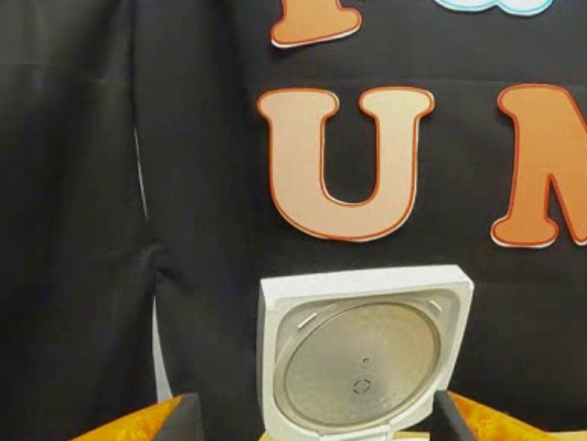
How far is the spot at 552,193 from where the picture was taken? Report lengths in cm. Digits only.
77.1
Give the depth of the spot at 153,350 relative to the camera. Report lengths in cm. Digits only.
105.3
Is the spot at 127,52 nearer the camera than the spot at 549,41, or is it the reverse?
spot at 549,41
